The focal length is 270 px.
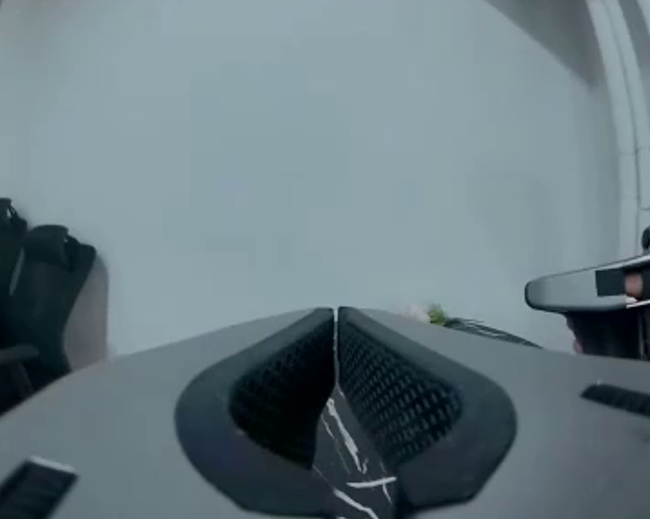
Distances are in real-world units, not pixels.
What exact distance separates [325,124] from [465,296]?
80.7 cm

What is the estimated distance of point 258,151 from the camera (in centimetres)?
92.6

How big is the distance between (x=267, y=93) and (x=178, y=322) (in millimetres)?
1006

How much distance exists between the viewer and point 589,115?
0.74 meters

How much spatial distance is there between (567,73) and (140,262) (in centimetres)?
197.5

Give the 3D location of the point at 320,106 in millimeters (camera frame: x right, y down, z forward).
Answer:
(-20, -536, 862)

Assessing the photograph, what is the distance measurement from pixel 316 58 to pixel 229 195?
0.61 meters

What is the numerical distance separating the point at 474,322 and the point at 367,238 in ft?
1.69

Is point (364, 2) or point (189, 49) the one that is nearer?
point (364, 2)

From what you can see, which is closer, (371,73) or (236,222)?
(371,73)

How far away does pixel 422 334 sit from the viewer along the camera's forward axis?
0.285ft

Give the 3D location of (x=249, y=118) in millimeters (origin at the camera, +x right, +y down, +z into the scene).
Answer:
(-287, -506, 901)

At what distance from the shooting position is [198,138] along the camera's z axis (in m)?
0.94

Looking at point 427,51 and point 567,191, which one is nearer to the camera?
point 427,51

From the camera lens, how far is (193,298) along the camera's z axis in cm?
109.9

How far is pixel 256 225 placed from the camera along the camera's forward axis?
3.255ft

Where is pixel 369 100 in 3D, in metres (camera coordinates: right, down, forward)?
(0.157, -0.548, 0.838)

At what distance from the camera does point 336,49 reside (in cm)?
80.1

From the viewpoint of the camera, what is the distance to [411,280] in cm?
97.3

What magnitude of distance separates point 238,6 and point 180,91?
44.3 cm

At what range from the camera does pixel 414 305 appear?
89.5 cm
